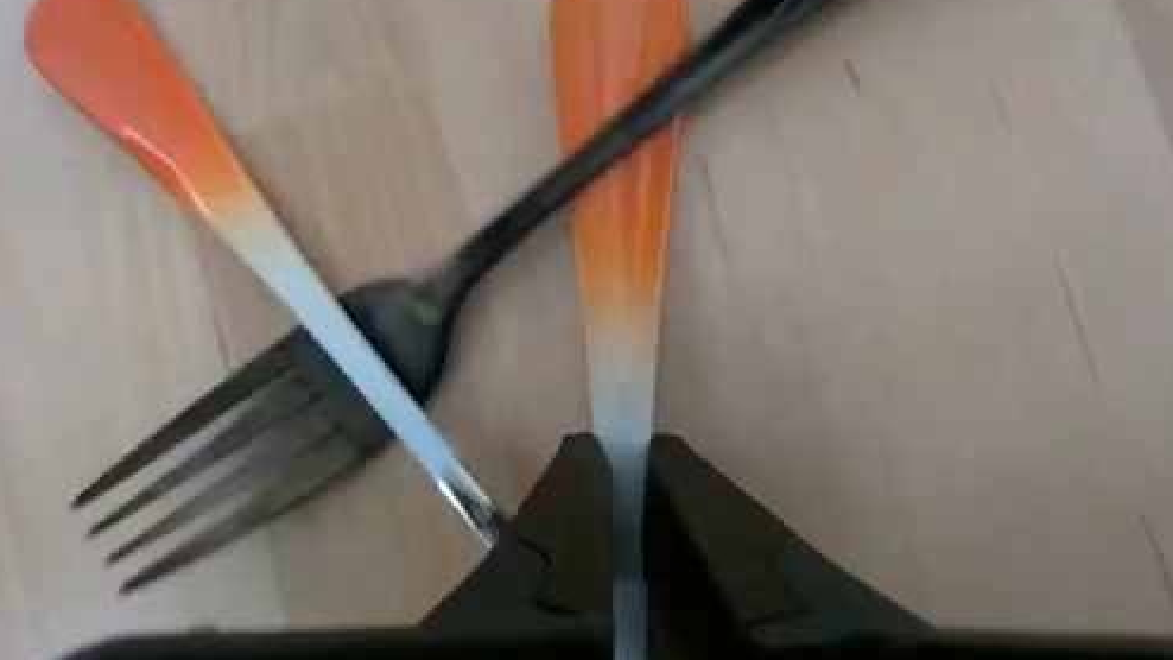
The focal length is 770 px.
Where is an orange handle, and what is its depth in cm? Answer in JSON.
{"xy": [98, 55], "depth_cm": 12.7}
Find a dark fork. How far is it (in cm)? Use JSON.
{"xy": [309, 426], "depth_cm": 11.9}
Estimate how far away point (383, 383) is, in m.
0.115
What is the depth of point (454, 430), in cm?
11.6
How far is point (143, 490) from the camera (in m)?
0.129
